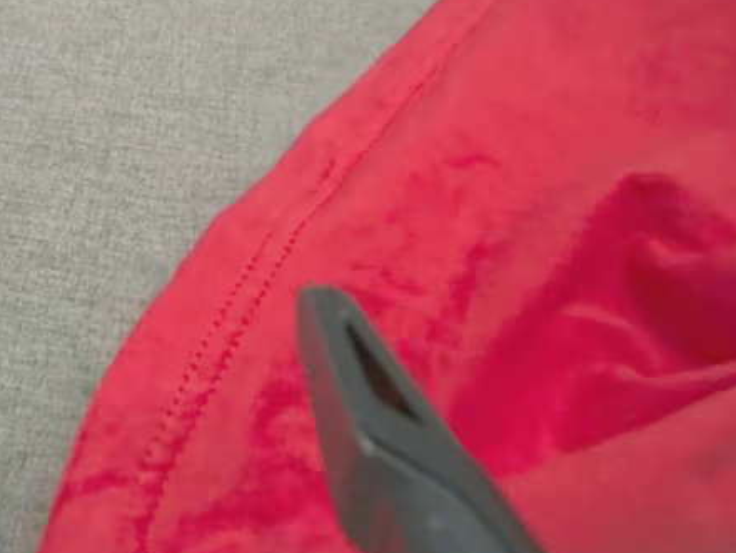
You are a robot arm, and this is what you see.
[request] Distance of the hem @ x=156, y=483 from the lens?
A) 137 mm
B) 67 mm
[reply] A) 137 mm
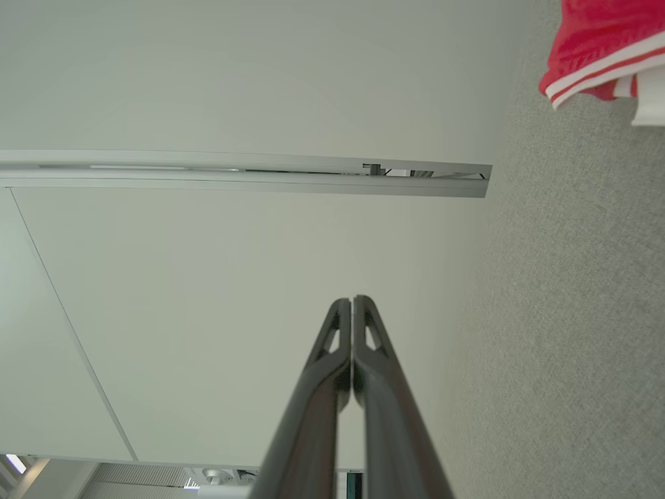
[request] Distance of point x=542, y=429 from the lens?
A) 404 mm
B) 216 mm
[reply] B) 216 mm
